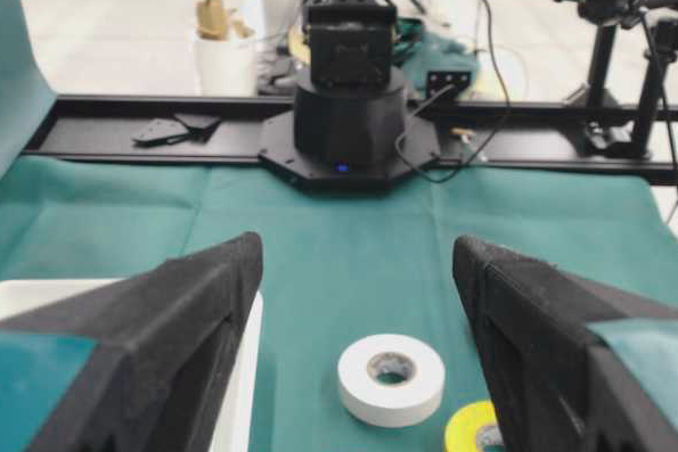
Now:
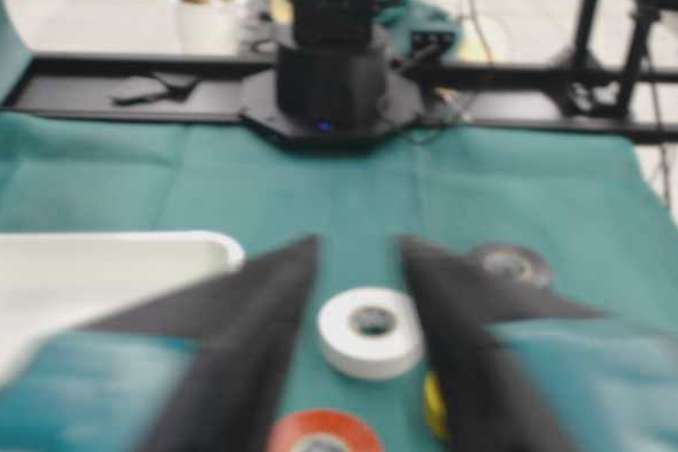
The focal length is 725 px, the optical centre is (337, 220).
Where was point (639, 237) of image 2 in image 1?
[659, 279]
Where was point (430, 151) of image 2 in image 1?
[447, 192]
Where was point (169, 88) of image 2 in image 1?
[189, 129]
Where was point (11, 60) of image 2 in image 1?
[38, 105]
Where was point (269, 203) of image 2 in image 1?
[288, 246]
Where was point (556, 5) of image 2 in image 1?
[572, 37]
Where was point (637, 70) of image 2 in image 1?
[653, 110]
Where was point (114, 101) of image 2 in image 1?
[136, 143]
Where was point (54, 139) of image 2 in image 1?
[77, 182]
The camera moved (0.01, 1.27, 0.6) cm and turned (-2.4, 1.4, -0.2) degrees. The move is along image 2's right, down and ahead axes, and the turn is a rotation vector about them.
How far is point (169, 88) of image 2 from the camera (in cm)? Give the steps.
In image 1: (189, 129)
Lens distortion: small
Without the rotation = (189, 129) rotated by (2.4, -1.4, 0.2) degrees = (170, 97)
Disparity in y = 97 - 88 = 9 px, too small to triangulate
Depth ≈ 93.1 cm
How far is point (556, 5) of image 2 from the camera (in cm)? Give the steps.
In image 1: (572, 37)
Lens distortion: small
Without the rotation = (572, 37) rotated by (2.4, -1.4, 0.2) degrees = (556, 7)
Disparity in y = 7 - 5 = 2 px, too small to triangulate
Depth ≈ 414.2 cm
